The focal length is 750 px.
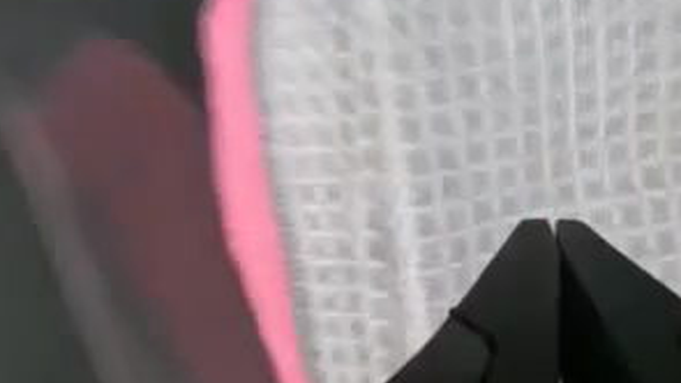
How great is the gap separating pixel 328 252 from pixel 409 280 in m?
0.02

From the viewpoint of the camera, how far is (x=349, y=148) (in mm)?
186

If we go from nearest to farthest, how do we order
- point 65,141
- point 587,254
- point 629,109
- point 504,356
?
point 504,356, point 587,254, point 629,109, point 65,141

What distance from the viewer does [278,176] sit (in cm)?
19.6

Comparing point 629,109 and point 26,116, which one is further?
point 26,116

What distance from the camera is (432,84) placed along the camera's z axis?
17.4 centimetres

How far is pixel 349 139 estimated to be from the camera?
18.5 centimetres

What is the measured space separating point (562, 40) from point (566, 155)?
0.03m

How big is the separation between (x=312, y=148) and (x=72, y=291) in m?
0.13

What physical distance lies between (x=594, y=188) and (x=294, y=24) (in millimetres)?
84

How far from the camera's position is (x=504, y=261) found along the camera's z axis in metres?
0.09

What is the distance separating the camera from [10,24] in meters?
0.27

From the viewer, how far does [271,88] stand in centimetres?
19.4

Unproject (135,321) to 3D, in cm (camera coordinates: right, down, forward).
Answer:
(-6.3, 4.1, 25.8)

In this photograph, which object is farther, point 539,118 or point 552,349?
point 539,118

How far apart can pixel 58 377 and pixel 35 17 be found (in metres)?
0.13

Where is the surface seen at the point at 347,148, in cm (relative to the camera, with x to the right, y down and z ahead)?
(0.2, -1.1, 18.6)

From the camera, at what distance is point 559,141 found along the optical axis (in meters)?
0.17

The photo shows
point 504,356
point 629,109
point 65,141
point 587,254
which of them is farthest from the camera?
point 65,141

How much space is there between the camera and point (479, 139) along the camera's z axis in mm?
173

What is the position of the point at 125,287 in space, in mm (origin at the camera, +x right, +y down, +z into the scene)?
(-70, 31, 272)

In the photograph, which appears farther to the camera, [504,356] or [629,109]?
[629,109]

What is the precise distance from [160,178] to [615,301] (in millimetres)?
184
